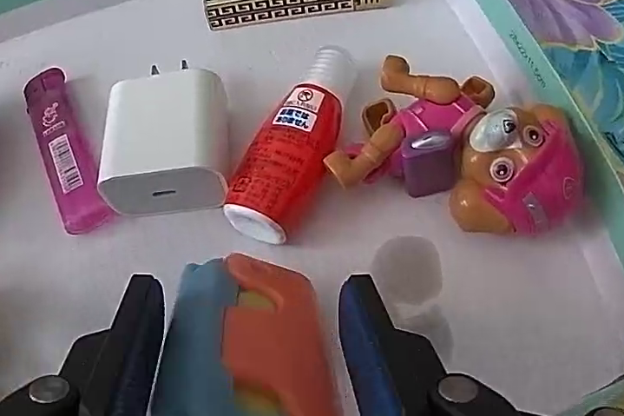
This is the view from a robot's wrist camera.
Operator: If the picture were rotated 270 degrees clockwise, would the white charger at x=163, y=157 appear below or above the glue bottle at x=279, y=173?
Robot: Below
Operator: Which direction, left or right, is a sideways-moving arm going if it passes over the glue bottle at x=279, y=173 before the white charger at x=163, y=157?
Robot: Left
